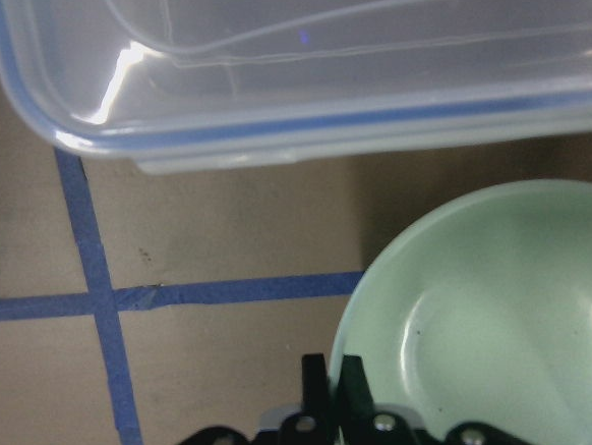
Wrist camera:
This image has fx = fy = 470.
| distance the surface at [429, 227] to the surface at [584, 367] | 81 mm |
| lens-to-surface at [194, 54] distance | 165 mm |
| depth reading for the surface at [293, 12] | 161 mm |
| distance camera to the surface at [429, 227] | 166 mm |
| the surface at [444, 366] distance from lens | 184 mm |
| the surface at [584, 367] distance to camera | 177 mm |
